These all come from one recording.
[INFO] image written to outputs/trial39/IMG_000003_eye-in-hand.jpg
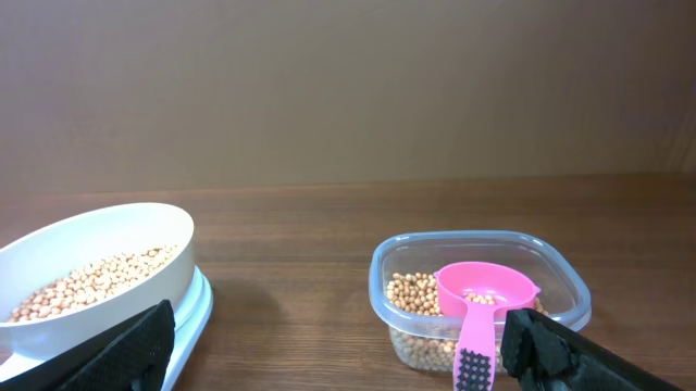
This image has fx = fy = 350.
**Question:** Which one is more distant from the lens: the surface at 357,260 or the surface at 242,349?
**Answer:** surface at 357,260

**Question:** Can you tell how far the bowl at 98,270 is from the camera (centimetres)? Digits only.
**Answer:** 34.6

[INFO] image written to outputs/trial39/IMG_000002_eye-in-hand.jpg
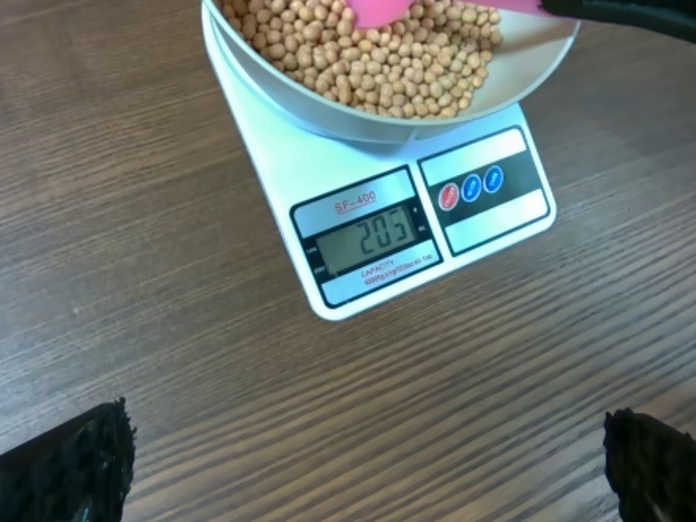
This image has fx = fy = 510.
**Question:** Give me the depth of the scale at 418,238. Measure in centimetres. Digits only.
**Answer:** 26.9

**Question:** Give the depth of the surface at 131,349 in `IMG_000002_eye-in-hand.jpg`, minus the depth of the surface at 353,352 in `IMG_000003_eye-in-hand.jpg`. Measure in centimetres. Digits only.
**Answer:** -5.3

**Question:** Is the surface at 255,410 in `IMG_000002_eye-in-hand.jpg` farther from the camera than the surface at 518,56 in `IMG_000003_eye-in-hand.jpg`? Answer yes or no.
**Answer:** No

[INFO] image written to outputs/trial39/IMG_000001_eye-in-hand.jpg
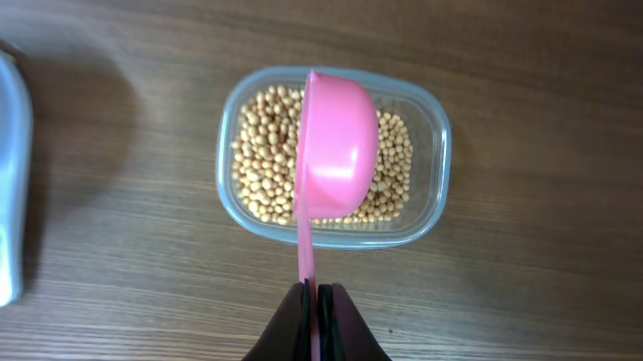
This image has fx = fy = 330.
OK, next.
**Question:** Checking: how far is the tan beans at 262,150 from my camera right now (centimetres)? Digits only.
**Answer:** 21.6

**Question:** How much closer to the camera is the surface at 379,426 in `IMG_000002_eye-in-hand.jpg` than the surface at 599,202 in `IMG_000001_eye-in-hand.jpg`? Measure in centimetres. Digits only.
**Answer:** 5.3

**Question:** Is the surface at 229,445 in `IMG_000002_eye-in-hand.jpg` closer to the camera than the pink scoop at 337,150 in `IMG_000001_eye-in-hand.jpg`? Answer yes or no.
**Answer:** No

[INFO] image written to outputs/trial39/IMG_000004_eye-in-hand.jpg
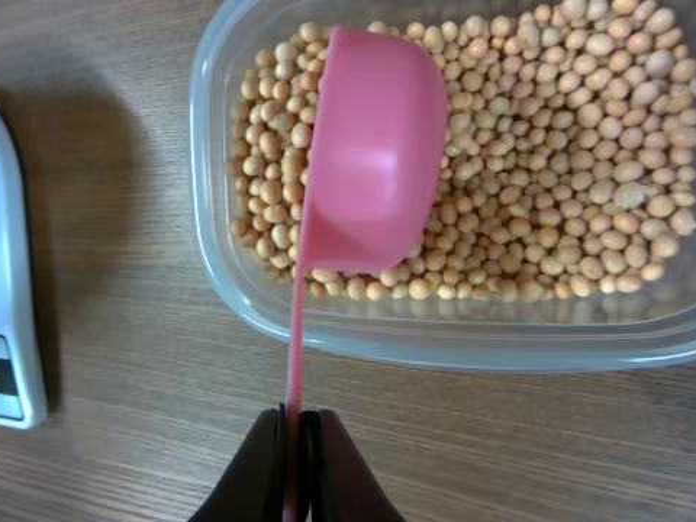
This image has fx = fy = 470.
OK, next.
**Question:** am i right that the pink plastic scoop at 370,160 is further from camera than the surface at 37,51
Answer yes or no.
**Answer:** No

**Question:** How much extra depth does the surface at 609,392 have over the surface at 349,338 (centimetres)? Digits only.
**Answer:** 4.6

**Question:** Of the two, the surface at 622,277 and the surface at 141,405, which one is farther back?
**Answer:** surface at 141,405

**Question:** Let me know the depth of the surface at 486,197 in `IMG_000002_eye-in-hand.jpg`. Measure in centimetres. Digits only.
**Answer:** 27.8

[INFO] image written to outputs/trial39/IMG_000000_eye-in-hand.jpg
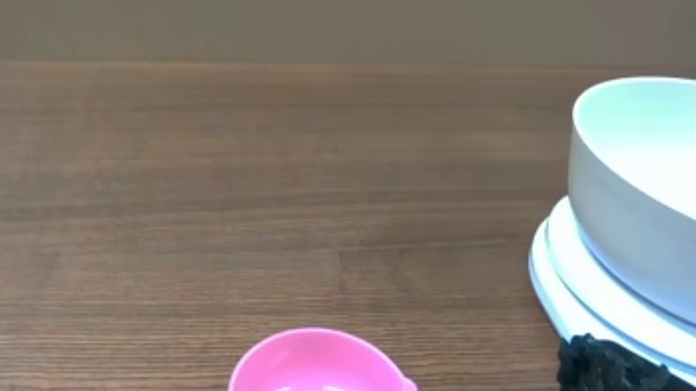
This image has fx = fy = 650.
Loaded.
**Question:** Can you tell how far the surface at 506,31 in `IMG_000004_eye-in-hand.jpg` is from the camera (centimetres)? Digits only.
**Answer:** 15.4

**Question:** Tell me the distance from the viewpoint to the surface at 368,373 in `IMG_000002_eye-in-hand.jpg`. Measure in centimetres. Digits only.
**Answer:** 27.2

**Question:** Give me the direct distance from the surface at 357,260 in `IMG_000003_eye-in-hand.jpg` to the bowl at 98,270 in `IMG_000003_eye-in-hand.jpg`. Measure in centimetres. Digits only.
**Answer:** 27.2

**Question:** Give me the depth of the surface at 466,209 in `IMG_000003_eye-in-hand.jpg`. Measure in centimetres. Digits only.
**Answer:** 52.2

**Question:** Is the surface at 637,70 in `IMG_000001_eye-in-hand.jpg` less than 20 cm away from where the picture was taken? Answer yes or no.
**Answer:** No

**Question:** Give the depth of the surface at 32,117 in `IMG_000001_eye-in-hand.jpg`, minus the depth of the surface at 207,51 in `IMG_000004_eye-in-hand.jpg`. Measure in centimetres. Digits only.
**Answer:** 12.4

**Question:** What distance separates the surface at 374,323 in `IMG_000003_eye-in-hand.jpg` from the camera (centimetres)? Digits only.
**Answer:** 33.5

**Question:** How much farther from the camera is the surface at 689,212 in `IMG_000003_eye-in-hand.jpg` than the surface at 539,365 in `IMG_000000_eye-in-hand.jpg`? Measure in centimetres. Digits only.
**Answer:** 13.5

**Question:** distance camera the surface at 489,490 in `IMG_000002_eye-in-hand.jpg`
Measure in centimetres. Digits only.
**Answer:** 27.4

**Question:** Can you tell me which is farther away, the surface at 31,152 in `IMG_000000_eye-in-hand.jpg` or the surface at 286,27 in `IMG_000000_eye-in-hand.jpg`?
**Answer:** surface at 286,27 in `IMG_000000_eye-in-hand.jpg`

